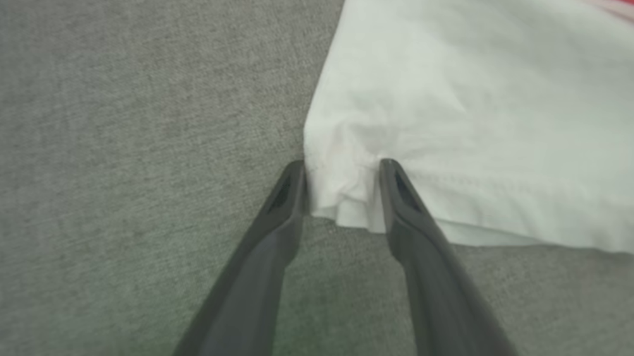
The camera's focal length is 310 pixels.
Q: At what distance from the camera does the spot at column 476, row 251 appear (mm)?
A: 95 mm
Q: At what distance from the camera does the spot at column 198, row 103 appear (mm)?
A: 97 mm
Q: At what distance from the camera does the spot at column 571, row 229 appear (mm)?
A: 90 mm
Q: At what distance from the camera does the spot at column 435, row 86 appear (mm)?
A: 94 mm
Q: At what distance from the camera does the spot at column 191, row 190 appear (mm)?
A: 96 mm
